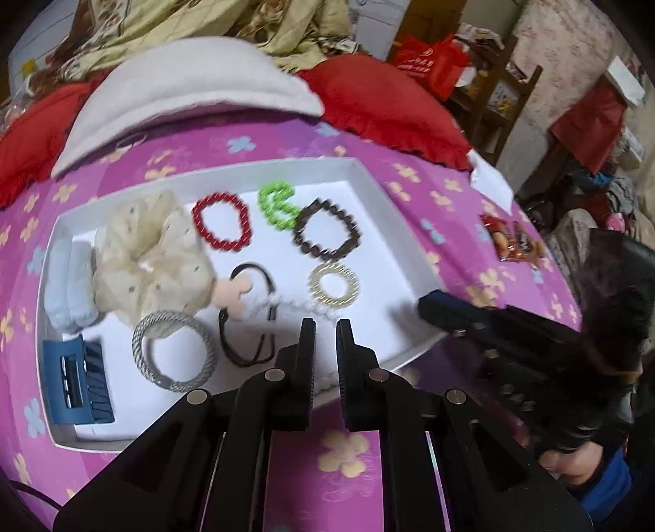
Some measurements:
From this vantage point, how far off is point column 356, row 211? The estimated depth of point column 356, row 211 from the camera is 10.5 inches.
Report the depth value at point column 145, row 161. Point column 145, row 161 sits 9.4 inches from the camera.
Check: point column 208, row 107 nearer than 7 inches to camera? Nope
Is point column 145, row 89 or point column 226, row 315 the nearer one? Between point column 145, row 89 and point column 226, row 315, the one closer to the camera is point column 226, row 315.
For point column 379, row 223 and point column 329, row 343, which is farther from the camera? Between point column 329, row 343 and point column 379, row 223, the one that lies farther from the camera is point column 379, row 223.
